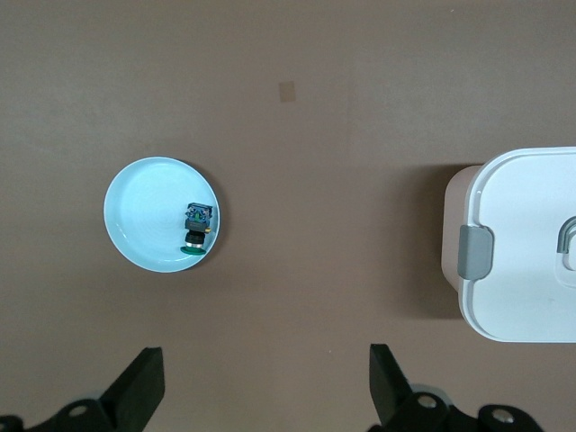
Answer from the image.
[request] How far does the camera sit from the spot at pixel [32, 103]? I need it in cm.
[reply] 54.4
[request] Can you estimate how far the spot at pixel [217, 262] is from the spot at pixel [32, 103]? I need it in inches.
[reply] 15.0
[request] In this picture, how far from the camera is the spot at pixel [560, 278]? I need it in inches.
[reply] 15.9
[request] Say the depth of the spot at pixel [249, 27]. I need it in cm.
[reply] 51.3
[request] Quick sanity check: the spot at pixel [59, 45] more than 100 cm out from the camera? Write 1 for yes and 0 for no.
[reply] 0
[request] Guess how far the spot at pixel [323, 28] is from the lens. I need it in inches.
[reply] 20.1
